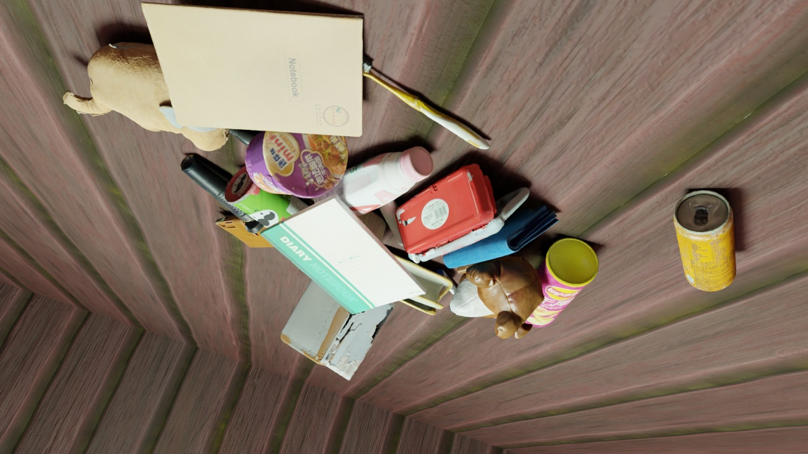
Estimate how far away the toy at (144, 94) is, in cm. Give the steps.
Edges: (66, 91), (227, 139)
Actual span across the line of sight: about 20.5 cm
Span in pixels = sqrt((227 - 66)^2 + (139 - 91)^2) = 168 px
Focal length: about 580 px
Distance from the camera = focal length * actual span / span in pixels = 580 * 20.5 / 168 = 70.8 cm
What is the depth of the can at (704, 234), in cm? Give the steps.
Edges: (702, 189), (707, 291)
Actual span across the line of sight: about 11.9 cm
Span in pixels = sqrt((707 - 702)^2 + (291 - 189)^2) = 102 px
Distance from the camera = focal length * actual span / span in pixels = 580 * 11.9 / 102 = 67.7 cm
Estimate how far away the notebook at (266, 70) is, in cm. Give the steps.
Edges: (157, 57), (362, 71)
Actual span across the line of sight: about 21.3 cm
Span in pixels = sqrt((362 - 157)^2 + (71 - 57)^2) = 205 px
Distance from the camera = focal length * actual span / span in pixels = 580 * 21.3 / 205 = 60.3 cm
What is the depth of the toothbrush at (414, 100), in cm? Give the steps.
Edges: (363, 63), (487, 149)
Actual span across the line of sight: about 16.3 cm
Span in pixels = sqrt((487 - 363)^2 + (149 - 63)^2) = 151 px
Distance from the camera = focal length * actual span / span in pixels = 580 * 16.3 / 151 = 62.6 cm
